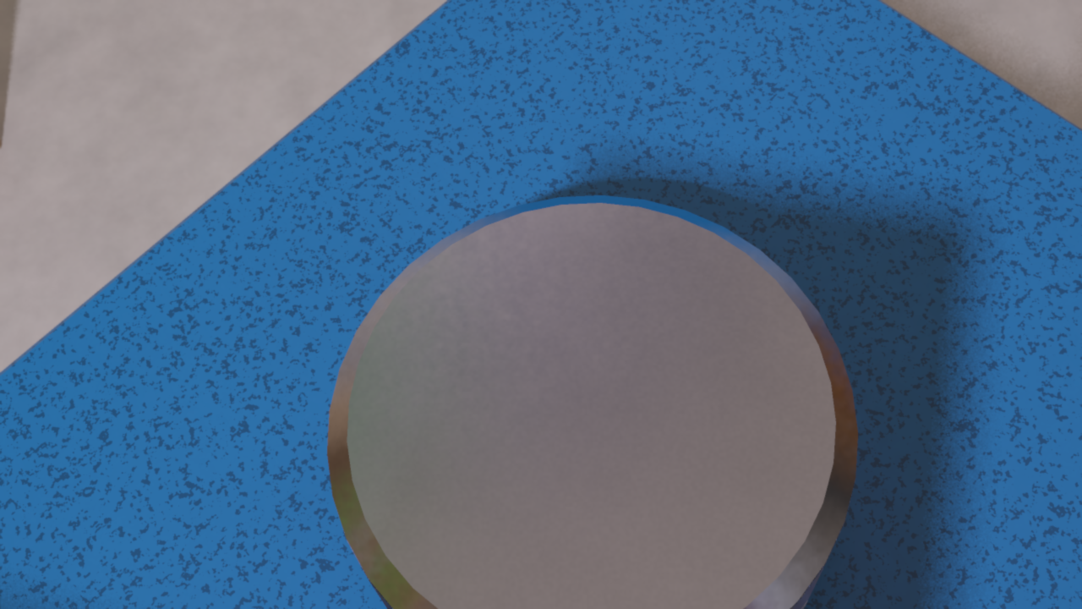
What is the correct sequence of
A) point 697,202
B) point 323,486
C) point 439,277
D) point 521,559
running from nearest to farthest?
point 521,559 < point 439,277 < point 323,486 < point 697,202

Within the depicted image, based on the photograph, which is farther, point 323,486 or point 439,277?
point 323,486

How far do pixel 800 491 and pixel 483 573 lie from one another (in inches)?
1.95

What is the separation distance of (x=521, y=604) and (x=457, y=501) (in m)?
0.019

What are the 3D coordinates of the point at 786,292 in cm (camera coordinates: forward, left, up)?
(21.6, -4.0, 0.2)

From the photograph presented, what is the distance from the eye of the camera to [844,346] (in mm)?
249

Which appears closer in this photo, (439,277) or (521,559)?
(521,559)

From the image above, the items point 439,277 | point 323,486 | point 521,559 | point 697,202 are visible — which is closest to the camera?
point 521,559

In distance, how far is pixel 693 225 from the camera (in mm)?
222

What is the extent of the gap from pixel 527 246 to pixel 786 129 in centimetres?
7.7

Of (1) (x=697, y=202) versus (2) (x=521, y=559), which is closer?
(2) (x=521, y=559)

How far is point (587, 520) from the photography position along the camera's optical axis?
200mm

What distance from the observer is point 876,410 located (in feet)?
0.796

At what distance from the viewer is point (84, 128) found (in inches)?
53.38

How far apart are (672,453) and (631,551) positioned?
0.055 ft

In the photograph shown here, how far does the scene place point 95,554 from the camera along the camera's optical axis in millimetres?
239

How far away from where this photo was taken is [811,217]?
0.859 feet

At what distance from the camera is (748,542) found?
0.197 meters

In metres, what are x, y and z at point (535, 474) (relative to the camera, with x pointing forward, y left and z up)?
(0.204, 0.001, -0.026)

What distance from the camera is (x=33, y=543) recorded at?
24.0 centimetres

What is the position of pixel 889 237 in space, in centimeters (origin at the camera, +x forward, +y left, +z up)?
(25.9, -6.8, 1.3)

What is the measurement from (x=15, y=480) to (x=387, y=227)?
0.085 m

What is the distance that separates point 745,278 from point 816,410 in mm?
25
